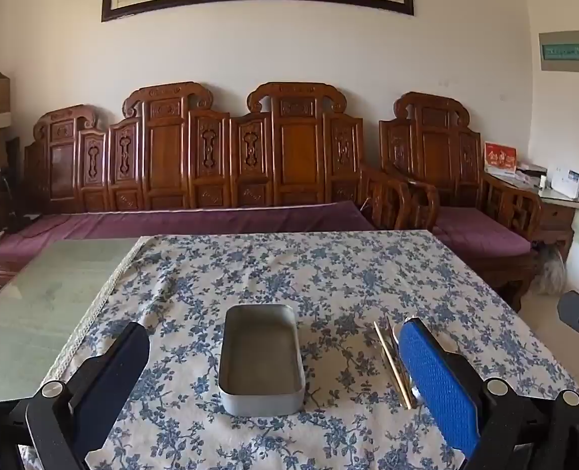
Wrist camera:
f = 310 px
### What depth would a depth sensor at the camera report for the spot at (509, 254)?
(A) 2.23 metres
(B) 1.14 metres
B

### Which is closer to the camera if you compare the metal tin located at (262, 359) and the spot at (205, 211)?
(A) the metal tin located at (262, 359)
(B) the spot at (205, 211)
A

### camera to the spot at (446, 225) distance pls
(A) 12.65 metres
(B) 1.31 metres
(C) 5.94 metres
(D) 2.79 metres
B

